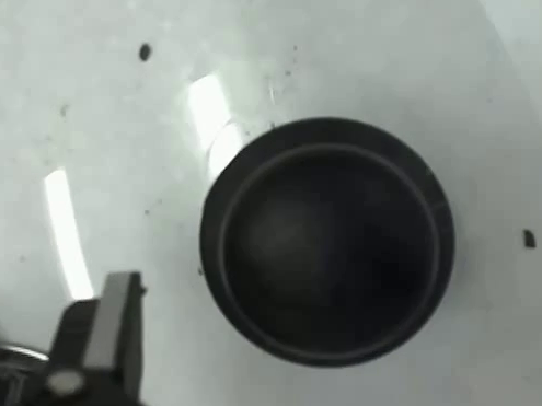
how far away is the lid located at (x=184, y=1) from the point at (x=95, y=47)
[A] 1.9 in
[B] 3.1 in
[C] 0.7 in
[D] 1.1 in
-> [D]
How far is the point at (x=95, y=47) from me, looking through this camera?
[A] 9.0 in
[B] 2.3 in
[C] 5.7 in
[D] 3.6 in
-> [A]
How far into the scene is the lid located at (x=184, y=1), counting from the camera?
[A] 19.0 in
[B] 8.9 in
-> [B]
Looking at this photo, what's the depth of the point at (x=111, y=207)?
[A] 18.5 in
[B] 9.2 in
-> [B]
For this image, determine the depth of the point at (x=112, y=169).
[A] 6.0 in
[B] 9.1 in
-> [B]
